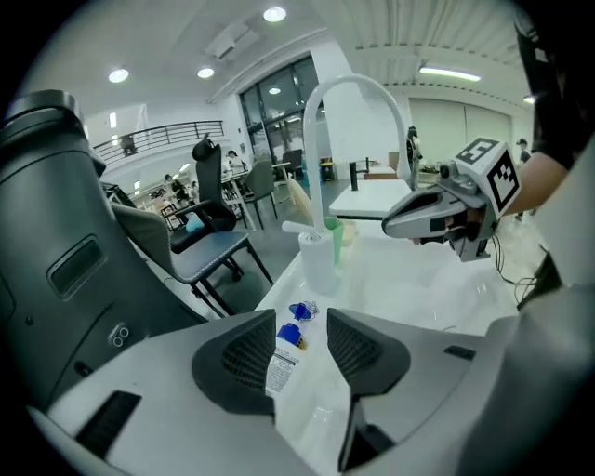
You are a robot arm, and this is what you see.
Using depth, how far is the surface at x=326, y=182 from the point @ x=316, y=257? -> Between the surface at x=326, y=182 and the point @ x=316, y=257, the distance is 13.8ft.
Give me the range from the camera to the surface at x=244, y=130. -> The picture puts the surface at x=244, y=130 at a depth of 15.8ft.
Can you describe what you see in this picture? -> A gripper's open jaws reach over a glossy white table with a tall white arched faucet, while another gripper with black-and-white markers is held nearby in an office-like room with chairs.
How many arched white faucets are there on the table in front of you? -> There is one arched white faucet.
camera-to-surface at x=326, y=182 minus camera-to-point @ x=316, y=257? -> Seen from the camera, the surface at x=326, y=182 lies further off than the point @ x=316, y=257 by about 12.3ft.
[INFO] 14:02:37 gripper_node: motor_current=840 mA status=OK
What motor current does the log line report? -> The log line reports a motor current of 840 mA.
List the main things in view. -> Gripper jaws, white faucet, green cup, small blue items, chairs, marker-covered gripper, ceiling lights, railing
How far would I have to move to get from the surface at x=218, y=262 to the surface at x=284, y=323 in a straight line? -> The distance separating the surface at x=218, y=262 and the surface at x=284, y=323 is roughly 1.6ft.
